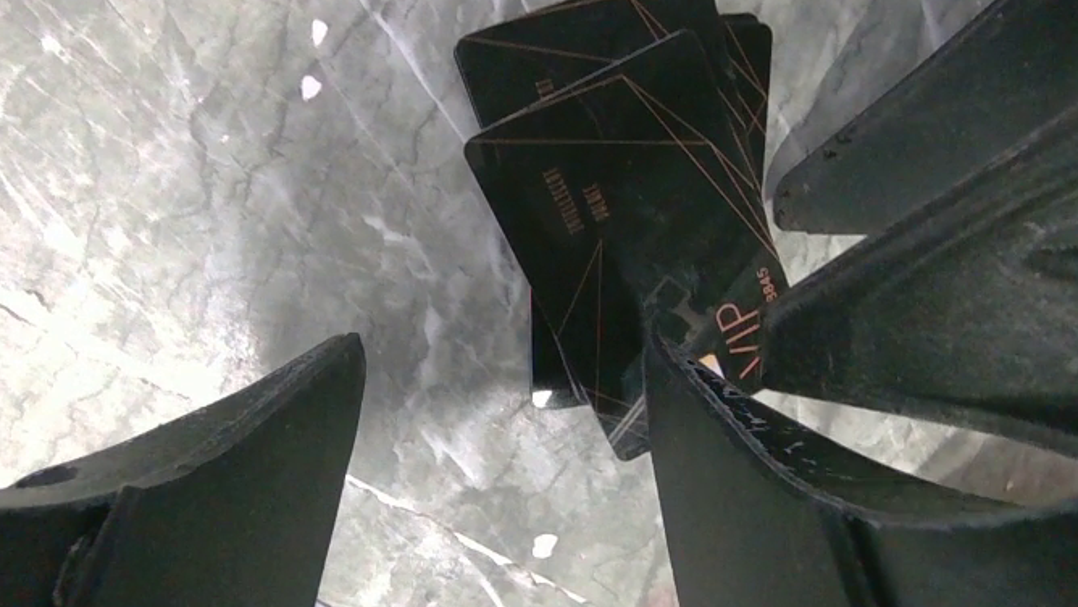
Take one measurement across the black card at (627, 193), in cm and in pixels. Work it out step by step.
Physical size ≈ 6.9 cm
Opposite edges: (577, 84), (702, 355)
Apparent size = sqrt((702 - 577)^2 + (355 - 84)^2) = 298 px
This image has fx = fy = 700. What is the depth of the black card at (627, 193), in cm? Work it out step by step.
Depth = focal length * physical size / apparent size = 700 * 6.9 / 298 = 16.2 cm
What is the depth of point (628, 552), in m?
0.181
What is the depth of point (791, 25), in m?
0.151
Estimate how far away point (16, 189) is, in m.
0.133
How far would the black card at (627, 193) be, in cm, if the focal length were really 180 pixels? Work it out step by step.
Depth = focal length * physical size / apparent size = 180 * 6.9 / 298 = 4.2 cm
